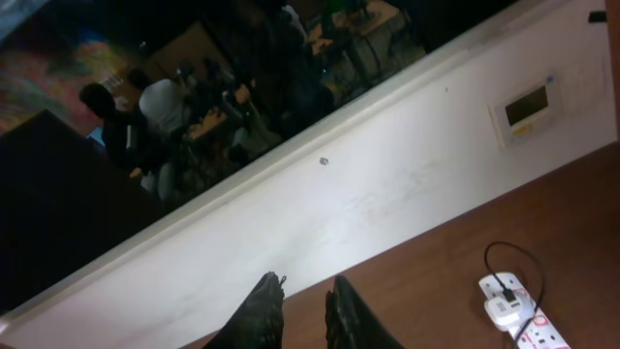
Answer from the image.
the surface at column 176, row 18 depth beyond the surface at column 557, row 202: 1187 millimetres
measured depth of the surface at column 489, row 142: 682 millimetres
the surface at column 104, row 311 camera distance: 856 millimetres
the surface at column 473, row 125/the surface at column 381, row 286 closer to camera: The surface at column 473, row 125
